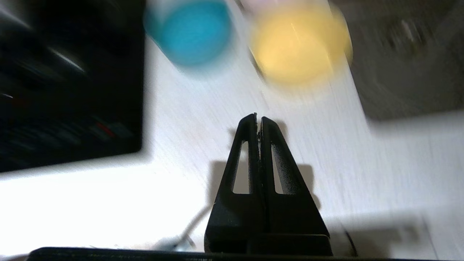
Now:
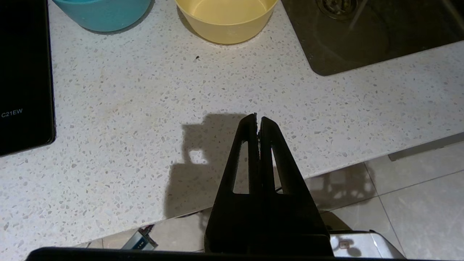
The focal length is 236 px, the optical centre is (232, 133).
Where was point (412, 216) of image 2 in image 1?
out of view
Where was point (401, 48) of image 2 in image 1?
out of view
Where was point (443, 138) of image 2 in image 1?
out of view
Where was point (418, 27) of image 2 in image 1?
out of view
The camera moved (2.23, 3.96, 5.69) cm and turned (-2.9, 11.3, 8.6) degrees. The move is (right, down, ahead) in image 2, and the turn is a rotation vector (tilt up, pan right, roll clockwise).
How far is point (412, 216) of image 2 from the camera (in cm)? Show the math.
Same point in image 1: out of view, so can't triangulate
Depth by eye ≈ 90.0 cm
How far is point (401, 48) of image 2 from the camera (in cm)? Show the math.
Same point in image 1: out of view, so can't triangulate
Depth by eye ≈ 27.8 cm
